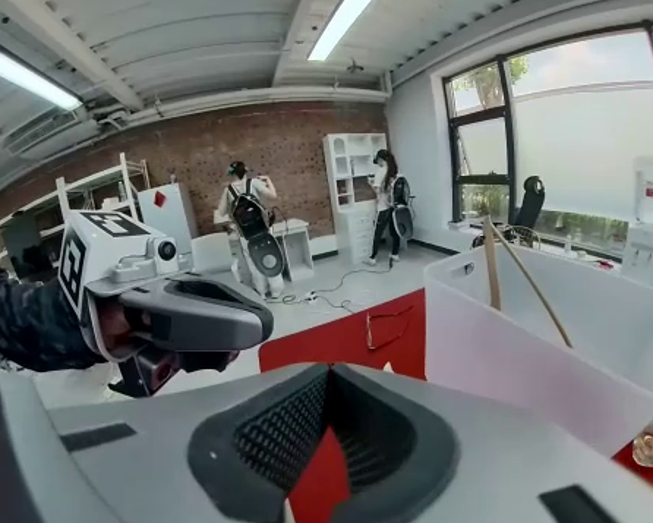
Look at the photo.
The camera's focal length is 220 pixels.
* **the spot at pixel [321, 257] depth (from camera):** 3.86 m
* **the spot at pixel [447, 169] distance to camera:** 2.85 m
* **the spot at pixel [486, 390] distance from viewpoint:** 0.25 m
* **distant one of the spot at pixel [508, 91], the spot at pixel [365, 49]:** The spot at pixel [365, 49]
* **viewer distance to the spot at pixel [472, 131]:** 2.43 m
